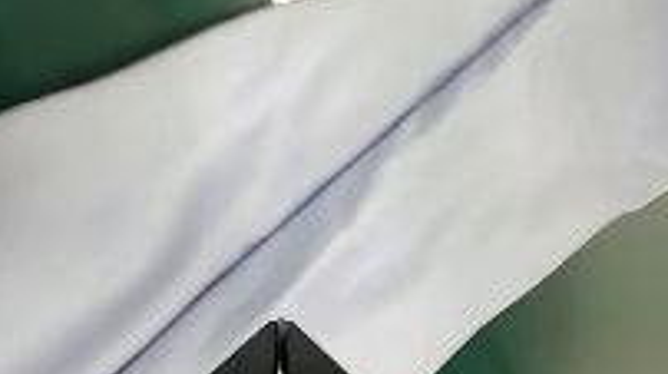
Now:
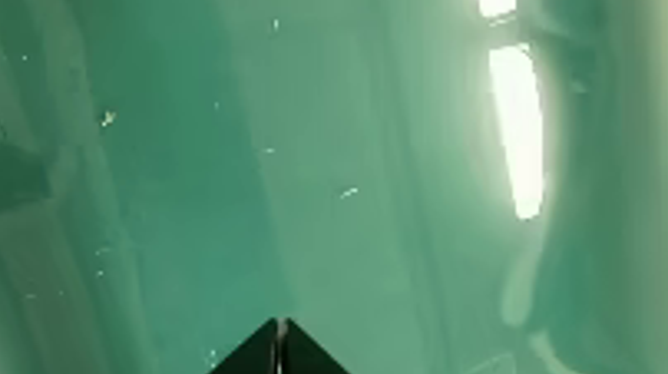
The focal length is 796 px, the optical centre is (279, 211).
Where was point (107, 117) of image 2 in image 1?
out of view
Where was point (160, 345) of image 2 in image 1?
out of view
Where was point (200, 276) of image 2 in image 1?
out of view
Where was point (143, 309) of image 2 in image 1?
out of view
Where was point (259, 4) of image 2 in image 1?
out of view
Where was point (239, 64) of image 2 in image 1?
out of view
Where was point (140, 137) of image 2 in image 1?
out of view
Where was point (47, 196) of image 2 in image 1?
out of view
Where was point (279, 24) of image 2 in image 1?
out of view
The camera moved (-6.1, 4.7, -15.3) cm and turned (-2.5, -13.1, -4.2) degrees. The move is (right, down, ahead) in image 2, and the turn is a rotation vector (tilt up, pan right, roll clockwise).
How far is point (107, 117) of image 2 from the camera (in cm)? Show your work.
Match in image 1: out of view, so can't triangulate
Depth by eye ≈ 38.1 cm
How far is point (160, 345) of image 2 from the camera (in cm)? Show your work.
Match in image 1: out of view, so can't triangulate
Depth by eye ≈ 40.7 cm
